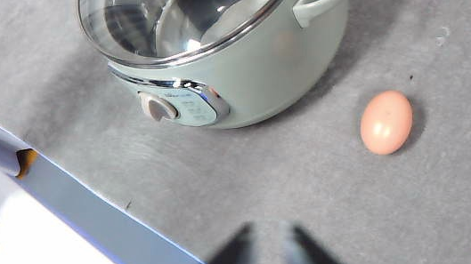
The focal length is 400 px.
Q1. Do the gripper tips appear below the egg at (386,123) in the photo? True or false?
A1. True.

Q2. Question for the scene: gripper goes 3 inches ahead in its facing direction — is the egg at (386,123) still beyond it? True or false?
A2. True

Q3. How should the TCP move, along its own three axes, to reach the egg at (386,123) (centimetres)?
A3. Move the gripper 10.0 centimetres right, 2.8 centimetres down and 21.6 centimetres forward.

